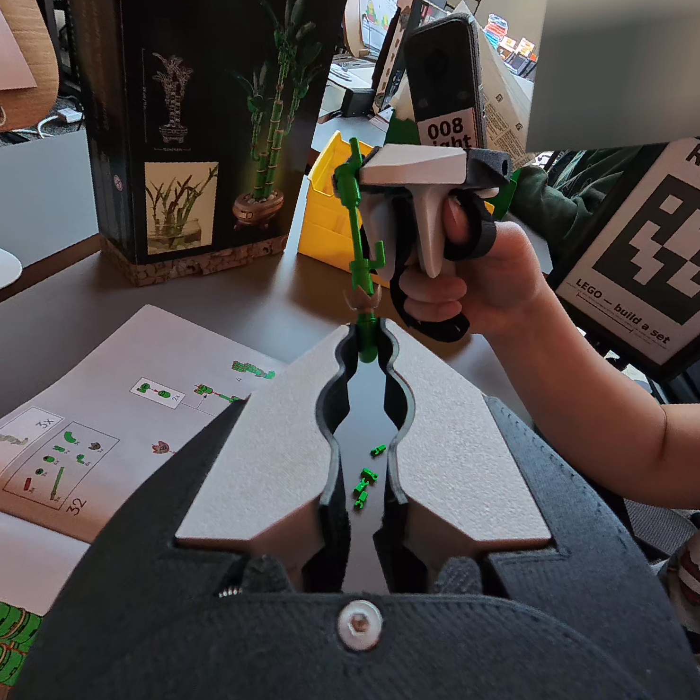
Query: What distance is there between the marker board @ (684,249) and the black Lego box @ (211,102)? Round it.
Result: 24 inches
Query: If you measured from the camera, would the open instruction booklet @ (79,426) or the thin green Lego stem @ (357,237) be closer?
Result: the thin green Lego stem
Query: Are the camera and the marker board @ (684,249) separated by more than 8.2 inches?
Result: yes
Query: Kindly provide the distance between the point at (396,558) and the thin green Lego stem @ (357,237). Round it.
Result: 9 inches
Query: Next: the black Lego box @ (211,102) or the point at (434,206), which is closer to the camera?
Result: the point at (434,206)
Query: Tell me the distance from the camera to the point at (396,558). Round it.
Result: 11 inches
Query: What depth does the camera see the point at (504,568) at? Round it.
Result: 2 inches
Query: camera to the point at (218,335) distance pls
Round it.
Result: 15 inches
